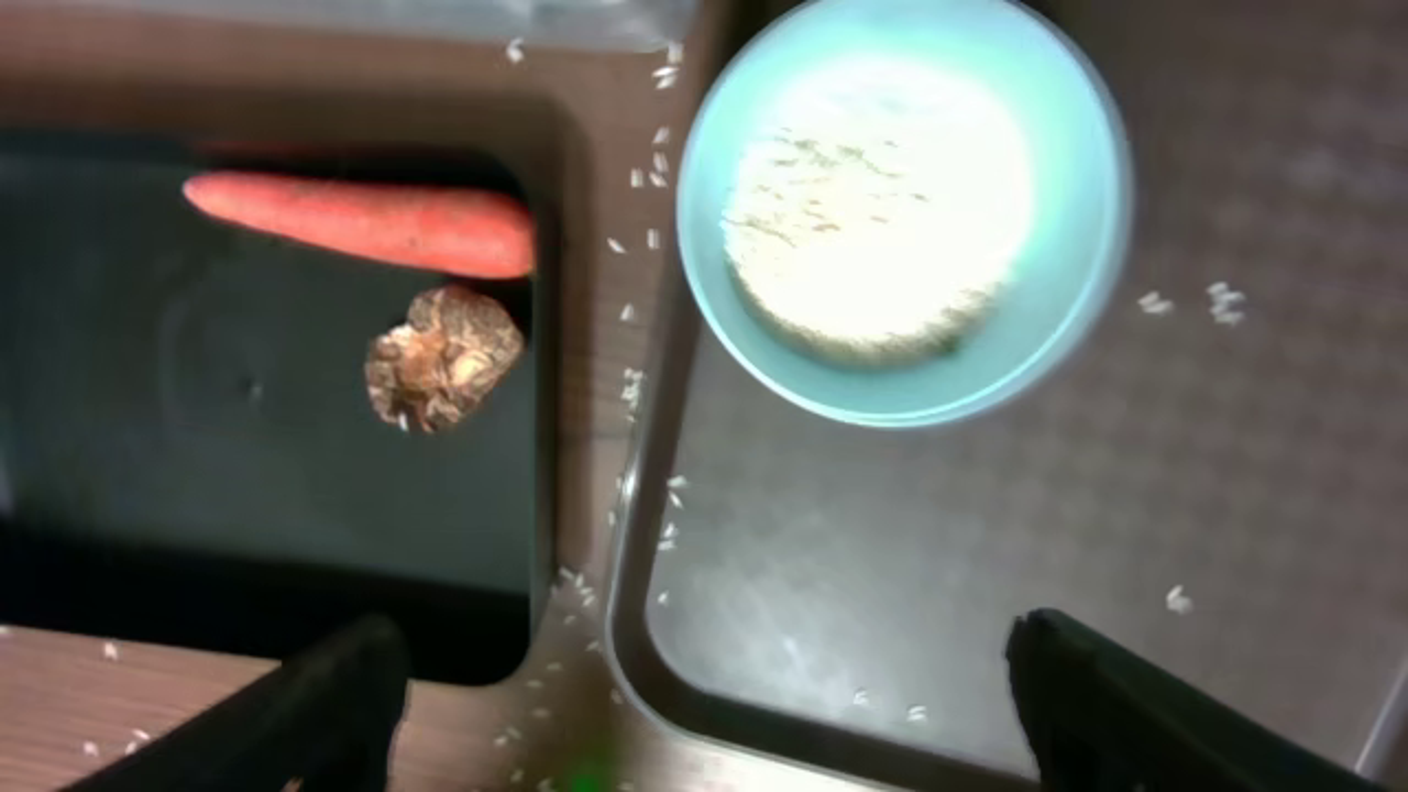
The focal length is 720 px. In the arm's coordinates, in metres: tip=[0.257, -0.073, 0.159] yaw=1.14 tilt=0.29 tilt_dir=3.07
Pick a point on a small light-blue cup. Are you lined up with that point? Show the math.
Small light-blue cup: at (984, 40)
Going straight down, the gripper lands at: (755, 406)
Offset right in the picture ≈ 0.062 m
Offset up in the picture ≈ 0.112 m
Picture right, in the arm's axes = (cos(yaw), sin(yaw)) = (cos(1.14), sin(1.14)) = (0.418, 0.909)
Picture up, in the arm's axes = (-sin(yaw), cos(yaw)) = (-0.909, 0.418)
Move = offset right × picture right + offset up × picture up = 0.062 × (0.418, 0.909) + 0.112 × (-0.909, 0.418) = (-0.076, 0.103) m
Goal = tip + move = (0.257, -0.073) + (-0.076, 0.103) = (0.181, 0.030) m
Distance to move = √((-0.076)² + 0.103²) = 0.128 m
Lined up (within 0.02 m)? 0.128 ≥ 0.02, so no
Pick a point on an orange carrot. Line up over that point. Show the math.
Orange carrot: at (443, 229)
Going straight down, the gripper lands at: (755, 406)
Offset right in the picture ≈ -0.103 m
Offset up in the picture ≈ 0.062 m
Picture right, in the arm's axes = (cos(yaw), sin(yaw)) = (cos(1.14), sin(1.14)) = (0.418, 0.909)
Picture up, in the arm's axes = (-sin(yaw), cos(yaw)) = (-0.909, 0.418)
Move = offset right × picture right + offset up × picture up = -0.103 × (0.418, 0.909) + 0.062 × (-0.909, 0.418) = (-0.099, -0.068) m
Goal = tip + move = (0.257, -0.073) + (-0.099, -0.068) = (0.158, -0.141) m
Distance to move = √((-0.099)² + (-0.068)²) = 0.120 m
Lined up before moving (within 0.02 m)? 0.120 ≥ 0.02, so no
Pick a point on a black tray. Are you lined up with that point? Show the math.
Black tray: at (227, 515)
Going straight down, the gripper lands at: (755, 406)
Offset right in the picture ≈ -0.219 m
Offset up in the picture ≈ -0.055 m
Picture right, in the arm's axes = (cos(yaw), sin(yaw)) = (cos(1.14), sin(1.14)) = (0.418, 0.909)
Picture up, in the arm's axes = (-sin(yaw), cos(yaw)) = (-0.909, 0.418)
Move = offset right × picture right + offset up × picture up = -0.219 × (0.418, 0.909) + (-0.055) × (-0.909, 0.418) = (-0.042, -0.222) m
Goal = tip + move = (0.257, -0.073) + (-0.042, -0.222) = (0.215, -0.295) m
Distance to move = √((-0.042)² + (-0.222)²) = 0.226 m
Lined up (within 0.02 m)? 0.226 ≥ 0.02, so no
